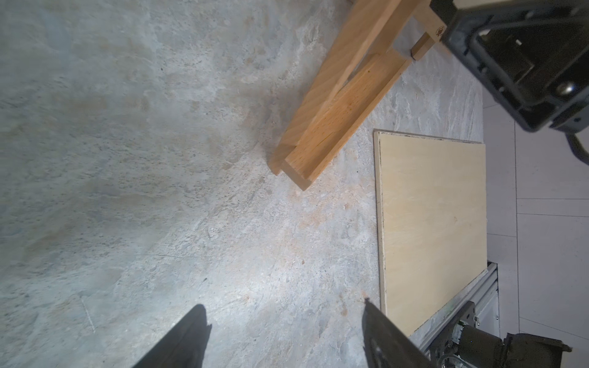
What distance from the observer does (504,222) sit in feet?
1.836

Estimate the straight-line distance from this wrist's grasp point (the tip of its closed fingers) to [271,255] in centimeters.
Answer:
10.2

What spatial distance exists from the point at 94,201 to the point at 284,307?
6.83 inches

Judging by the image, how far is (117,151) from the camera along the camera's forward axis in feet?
0.440

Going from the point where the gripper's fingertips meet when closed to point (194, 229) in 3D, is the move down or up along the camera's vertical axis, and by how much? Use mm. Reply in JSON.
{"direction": "up", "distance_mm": 24}

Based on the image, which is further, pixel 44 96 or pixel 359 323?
pixel 359 323

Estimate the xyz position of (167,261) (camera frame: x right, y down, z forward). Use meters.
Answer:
(-0.086, 0.046, 0.150)

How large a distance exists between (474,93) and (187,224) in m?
0.655

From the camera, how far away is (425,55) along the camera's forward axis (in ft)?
1.159

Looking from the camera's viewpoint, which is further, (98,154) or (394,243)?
(394,243)

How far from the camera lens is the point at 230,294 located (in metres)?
0.175

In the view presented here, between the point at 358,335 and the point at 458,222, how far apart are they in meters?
0.336

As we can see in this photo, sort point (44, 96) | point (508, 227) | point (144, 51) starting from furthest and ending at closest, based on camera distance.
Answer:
point (508, 227) → point (144, 51) → point (44, 96)

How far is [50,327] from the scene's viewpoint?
0.119 meters

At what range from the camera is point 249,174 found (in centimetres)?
18.3

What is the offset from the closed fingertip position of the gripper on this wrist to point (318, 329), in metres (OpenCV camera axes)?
(0.036, 0.092, 0.134)

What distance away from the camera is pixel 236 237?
17.7 centimetres

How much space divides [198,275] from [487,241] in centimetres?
78.8

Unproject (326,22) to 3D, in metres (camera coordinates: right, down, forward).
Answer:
(0.045, -0.178, 0.229)

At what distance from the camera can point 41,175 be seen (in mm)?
116

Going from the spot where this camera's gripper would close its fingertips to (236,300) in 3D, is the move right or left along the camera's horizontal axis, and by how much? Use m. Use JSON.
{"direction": "left", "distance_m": 0.042}

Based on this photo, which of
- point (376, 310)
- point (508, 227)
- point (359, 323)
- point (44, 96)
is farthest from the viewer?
point (508, 227)

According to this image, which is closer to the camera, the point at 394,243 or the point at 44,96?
the point at 44,96

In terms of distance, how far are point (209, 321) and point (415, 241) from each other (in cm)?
32.1

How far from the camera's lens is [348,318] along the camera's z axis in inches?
10.02

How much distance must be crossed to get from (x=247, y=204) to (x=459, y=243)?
0.478 meters

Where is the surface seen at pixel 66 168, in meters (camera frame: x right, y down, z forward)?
(-0.130, -0.014, 0.122)
